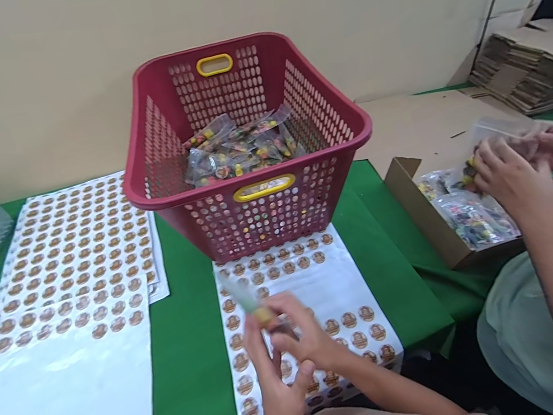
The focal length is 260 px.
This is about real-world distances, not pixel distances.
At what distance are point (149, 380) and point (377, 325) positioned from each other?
465 millimetres

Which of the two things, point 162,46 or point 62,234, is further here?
point 62,234

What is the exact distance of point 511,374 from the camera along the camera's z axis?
439 mm

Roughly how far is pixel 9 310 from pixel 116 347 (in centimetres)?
29.7

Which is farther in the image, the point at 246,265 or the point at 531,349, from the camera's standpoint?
the point at 246,265

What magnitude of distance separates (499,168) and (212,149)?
2.203 feet

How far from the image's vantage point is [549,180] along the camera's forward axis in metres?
0.379

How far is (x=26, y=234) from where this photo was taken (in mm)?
747

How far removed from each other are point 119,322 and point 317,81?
0.704 meters

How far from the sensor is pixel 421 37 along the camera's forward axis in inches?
40.15

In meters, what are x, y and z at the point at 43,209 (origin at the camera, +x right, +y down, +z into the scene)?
(-0.735, 0.008, 0.808)

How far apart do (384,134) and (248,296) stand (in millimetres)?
1140

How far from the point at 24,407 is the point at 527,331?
0.909 metres

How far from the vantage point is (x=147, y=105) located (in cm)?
65.8

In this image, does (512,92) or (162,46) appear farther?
(512,92)

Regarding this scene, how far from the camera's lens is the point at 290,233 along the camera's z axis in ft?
2.045

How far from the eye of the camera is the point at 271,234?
58.5 cm

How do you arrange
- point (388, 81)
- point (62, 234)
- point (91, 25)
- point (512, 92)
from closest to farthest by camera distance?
point (91, 25) → point (62, 234) → point (512, 92) → point (388, 81)

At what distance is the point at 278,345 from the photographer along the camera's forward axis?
0.305 meters

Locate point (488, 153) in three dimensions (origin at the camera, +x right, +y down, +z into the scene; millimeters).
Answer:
(351, -89, 423)

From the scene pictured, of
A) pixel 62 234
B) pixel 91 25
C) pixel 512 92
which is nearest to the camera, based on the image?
pixel 91 25

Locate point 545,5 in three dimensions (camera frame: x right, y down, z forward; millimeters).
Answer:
(1031, -774, 982)

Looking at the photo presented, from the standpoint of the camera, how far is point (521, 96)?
98.6 cm
